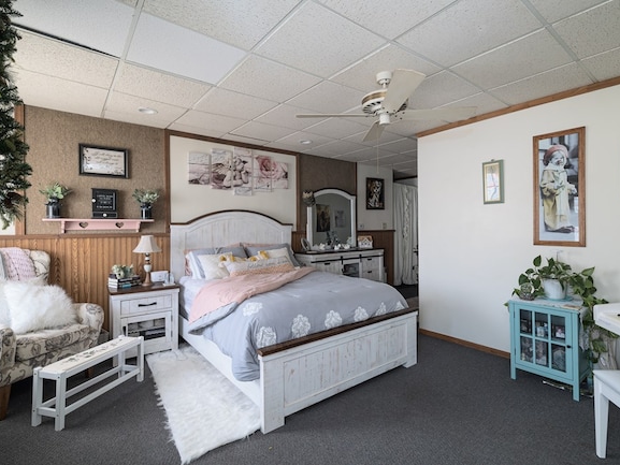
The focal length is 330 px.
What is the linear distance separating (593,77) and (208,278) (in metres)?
4.12

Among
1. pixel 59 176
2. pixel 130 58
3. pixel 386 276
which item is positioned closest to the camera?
pixel 130 58

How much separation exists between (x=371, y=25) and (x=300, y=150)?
3.28 meters

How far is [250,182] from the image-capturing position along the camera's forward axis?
485cm

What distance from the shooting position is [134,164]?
3.97 metres

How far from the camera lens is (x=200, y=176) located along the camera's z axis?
14.5ft

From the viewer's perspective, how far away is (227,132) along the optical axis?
428 centimetres

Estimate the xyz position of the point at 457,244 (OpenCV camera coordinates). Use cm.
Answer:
(177, 14, 387)

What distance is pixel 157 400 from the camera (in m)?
2.65

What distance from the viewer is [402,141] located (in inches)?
182

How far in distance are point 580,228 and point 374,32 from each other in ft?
8.35

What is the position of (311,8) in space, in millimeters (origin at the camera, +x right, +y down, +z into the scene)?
(9, -1290, 1874)

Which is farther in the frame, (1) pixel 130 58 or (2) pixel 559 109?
(2) pixel 559 109

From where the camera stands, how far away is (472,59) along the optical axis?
2408mm

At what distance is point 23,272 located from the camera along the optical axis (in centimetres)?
319

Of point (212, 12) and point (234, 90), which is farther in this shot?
point (234, 90)

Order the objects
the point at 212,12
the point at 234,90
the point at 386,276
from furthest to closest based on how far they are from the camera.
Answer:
the point at 386,276, the point at 234,90, the point at 212,12

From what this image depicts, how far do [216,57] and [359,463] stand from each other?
9.43 ft

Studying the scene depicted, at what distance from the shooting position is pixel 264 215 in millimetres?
4970

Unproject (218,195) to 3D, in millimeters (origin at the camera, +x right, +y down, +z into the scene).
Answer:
(-1268, -511, 4598)

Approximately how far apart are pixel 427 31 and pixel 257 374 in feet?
8.34

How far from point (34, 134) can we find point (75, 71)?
1241 mm

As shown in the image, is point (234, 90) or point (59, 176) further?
point (59, 176)
